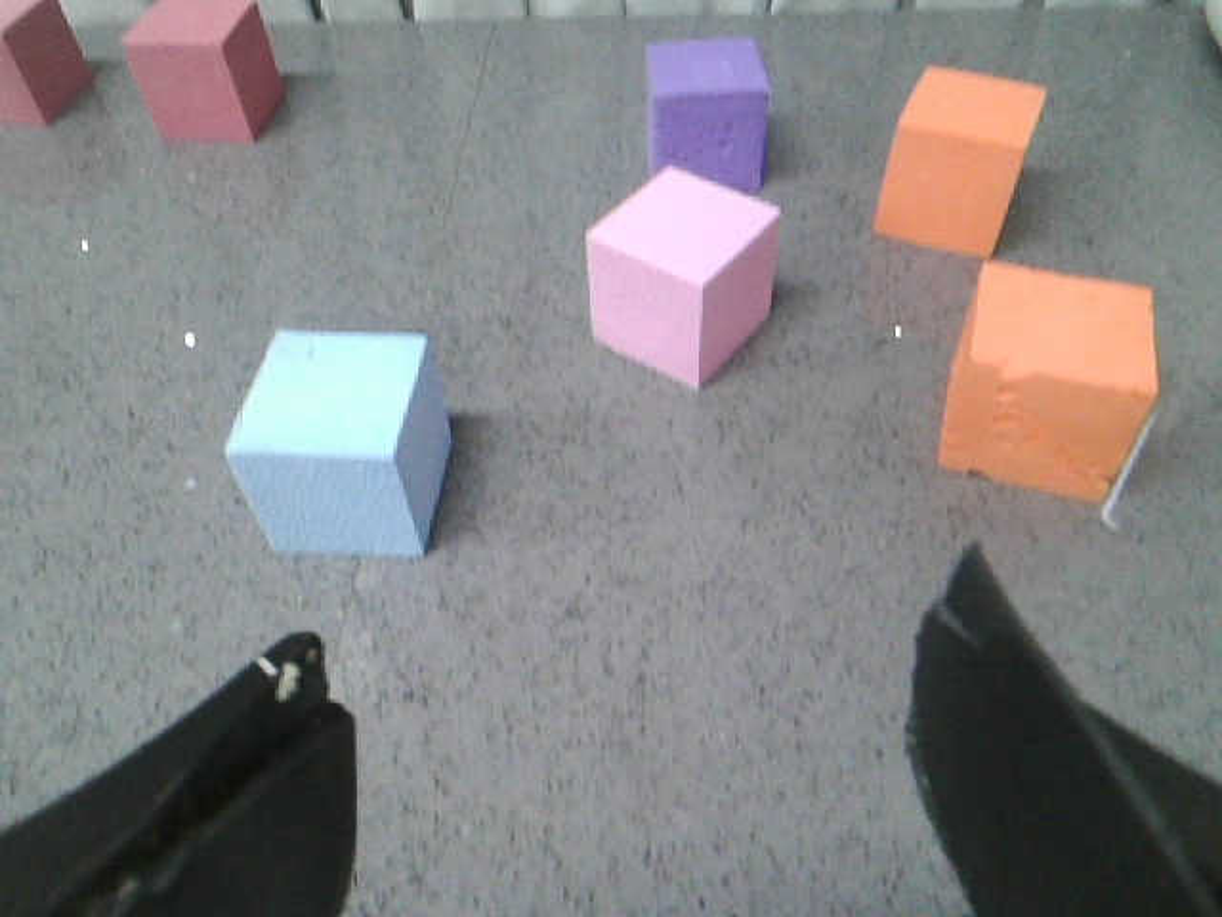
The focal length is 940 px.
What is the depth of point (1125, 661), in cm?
32.4
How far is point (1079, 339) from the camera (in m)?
0.345
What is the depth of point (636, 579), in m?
0.353
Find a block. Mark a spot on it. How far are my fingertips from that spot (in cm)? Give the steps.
Where the fingertips would meet: pixel (629, 694), depth ≈ 11.7 cm
Block: pixel (337, 449), depth ≈ 32.3 cm
Ahead = object depth − fingertip depth = 32.3 − 11.7 = 20.6 cm
Right of the fingertips ≈ -9.5 cm
Down from the fingertips ≈ -2.7 cm
Distance = √(ahead² + right² + down²) = √(20.6² + (-9.5)² + (-2.7)²) = 22.8 cm
